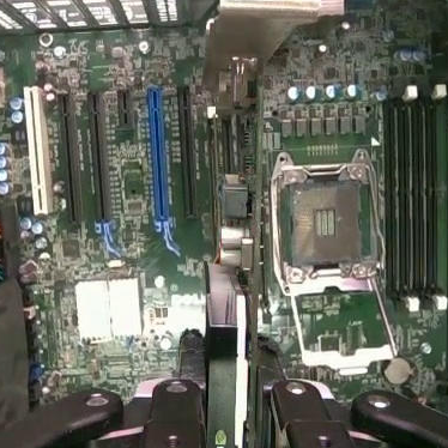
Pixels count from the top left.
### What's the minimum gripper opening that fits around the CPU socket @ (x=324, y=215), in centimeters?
About 7.7 centimeters

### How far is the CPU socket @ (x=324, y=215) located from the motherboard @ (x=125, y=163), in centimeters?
About 14.6 centimeters

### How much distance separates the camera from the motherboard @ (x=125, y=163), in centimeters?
About 33.2 centimeters

